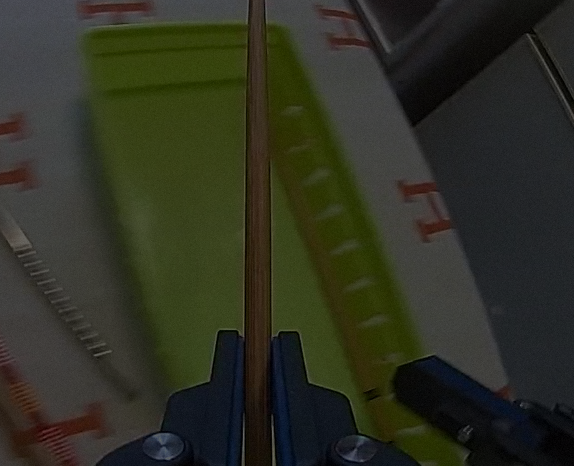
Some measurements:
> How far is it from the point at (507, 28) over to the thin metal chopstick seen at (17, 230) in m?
0.652 meters
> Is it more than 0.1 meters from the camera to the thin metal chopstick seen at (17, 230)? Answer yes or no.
Yes
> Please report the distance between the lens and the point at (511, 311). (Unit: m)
0.652 meters
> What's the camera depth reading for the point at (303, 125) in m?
0.276 meters
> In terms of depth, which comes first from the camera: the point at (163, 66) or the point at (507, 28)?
The point at (163, 66)
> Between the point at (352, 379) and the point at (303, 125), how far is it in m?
0.139 meters
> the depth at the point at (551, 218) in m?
0.579 meters
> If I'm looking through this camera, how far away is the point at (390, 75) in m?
0.743 meters
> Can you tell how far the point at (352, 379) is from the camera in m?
0.264 meters
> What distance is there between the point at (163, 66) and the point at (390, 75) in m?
0.551 meters
